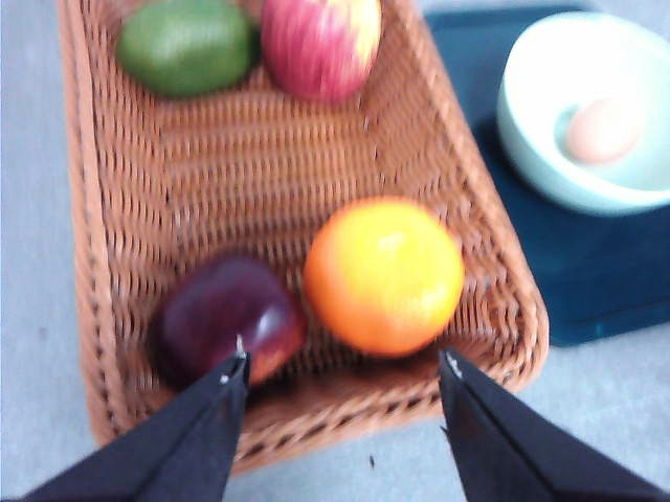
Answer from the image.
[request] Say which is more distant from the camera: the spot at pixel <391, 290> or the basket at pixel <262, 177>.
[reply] basket at pixel <262, 177>
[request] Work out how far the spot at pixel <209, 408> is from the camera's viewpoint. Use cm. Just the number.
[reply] 9.5
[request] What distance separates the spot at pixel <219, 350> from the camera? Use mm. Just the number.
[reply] 191
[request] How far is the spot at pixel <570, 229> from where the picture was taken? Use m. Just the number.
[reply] 0.320
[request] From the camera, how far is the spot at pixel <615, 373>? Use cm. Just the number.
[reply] 28.5
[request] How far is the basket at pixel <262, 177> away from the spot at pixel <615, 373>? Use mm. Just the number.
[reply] 242
